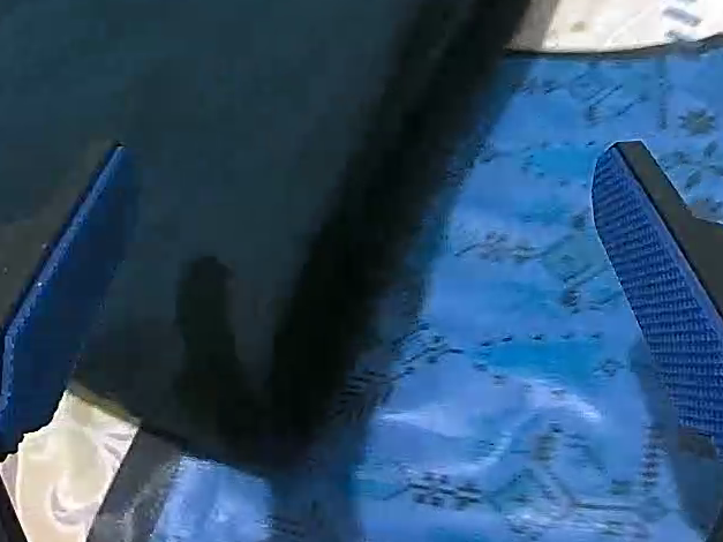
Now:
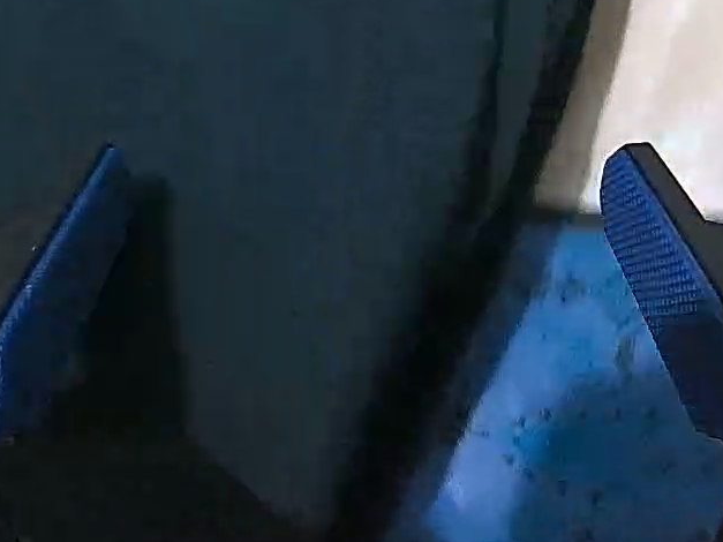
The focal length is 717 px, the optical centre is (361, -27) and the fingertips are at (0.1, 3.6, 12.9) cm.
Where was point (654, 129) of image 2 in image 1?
[592, 8]
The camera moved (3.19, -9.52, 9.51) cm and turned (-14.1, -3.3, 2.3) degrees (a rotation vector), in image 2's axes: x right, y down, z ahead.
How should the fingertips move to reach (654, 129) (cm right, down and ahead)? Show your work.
In image 1: (592, 8)
Lens distortion: large, but it has little effect on this depth
Without the rotation = (592, 8) rotated by (14.1, 3.3, -2.3) degrees = (642, -182)
Parallax in y = -182 - 129 = -311 px
Pixels from centre = -182 - (-27) = -155 px
Depth = (focal length * move down - pixels from centre * move ahead) / parallax = (717 * (-9.52) - (-155) * 9.51) / (-311) = (-6825.84 - (-1474.05)) / (-311) = -5351.79 / (-311) = 17.2 cm
Right of the camera ≈ 7.6 cm
Down from the camera ≈ 4.1 cm
Offset = (right, down, depth) - fingertips = (7.6, 4.1, 17.2) - (0.1, 3.6, 12.9) = (7.5, 0.5, 4.3) cm
Between the fingers? no
